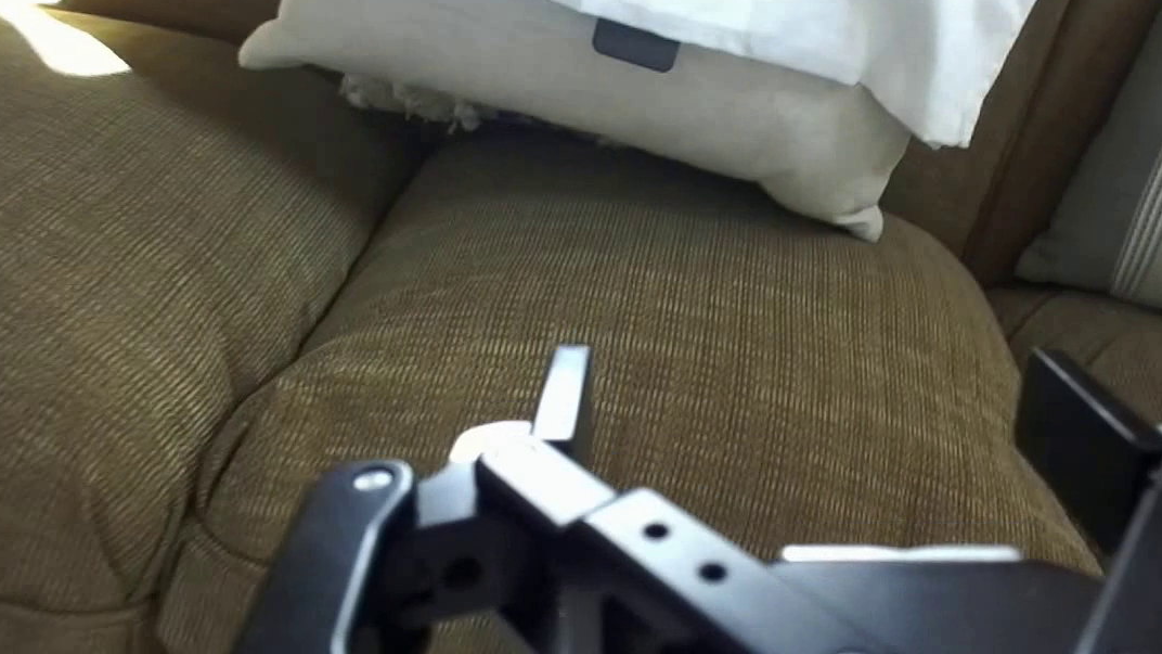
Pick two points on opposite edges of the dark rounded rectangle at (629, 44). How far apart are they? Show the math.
True size ≈ 4.6 cm
Edges: (593, 32), (675, 60)
Apparent size = √((675 - 593)² + (60 - 32)²) = 87 px
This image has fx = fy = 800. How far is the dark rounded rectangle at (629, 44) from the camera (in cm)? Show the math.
Depth = focal length × true size / apparent size = 800 × 4.6 / 87 = 42.3 cm
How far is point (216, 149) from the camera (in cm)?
52.4
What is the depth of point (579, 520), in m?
0.093
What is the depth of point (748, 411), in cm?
45.7
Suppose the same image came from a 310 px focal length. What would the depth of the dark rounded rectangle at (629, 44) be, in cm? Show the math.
Depth = focal length × true size / apparent size = 310 × 4.6 / 87 = 16.4 cm
